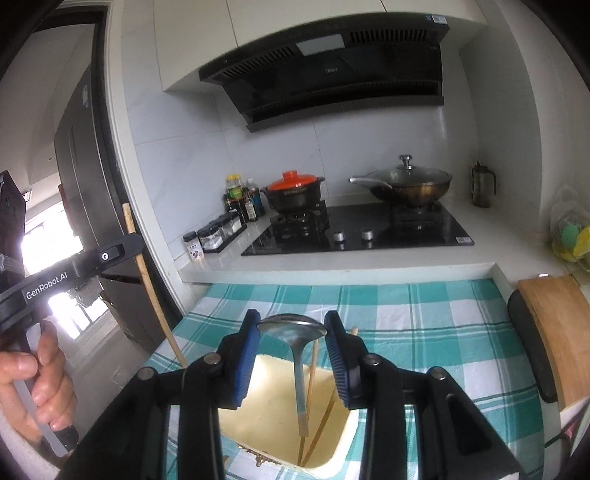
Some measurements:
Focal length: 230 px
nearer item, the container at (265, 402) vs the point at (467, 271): the container at (265, 402)
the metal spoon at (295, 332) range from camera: 12 centimetres
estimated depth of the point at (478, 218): 62 centimetres
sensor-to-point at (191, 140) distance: 85 centimetres
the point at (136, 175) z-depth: 60 centimetres
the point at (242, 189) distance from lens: 107 centimetres
